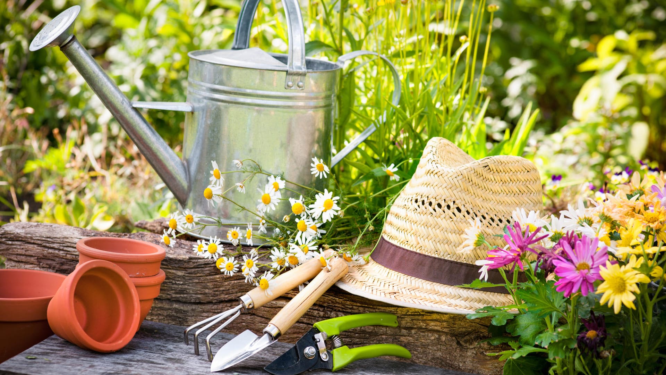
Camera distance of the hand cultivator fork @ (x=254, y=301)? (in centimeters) 95.7
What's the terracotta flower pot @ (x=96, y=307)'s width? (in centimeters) 10.5
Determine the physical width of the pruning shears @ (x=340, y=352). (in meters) 0.058
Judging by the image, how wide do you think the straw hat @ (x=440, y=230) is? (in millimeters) 231
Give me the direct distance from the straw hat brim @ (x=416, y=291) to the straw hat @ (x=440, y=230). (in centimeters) 7.9
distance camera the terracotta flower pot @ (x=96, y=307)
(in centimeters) 97.4
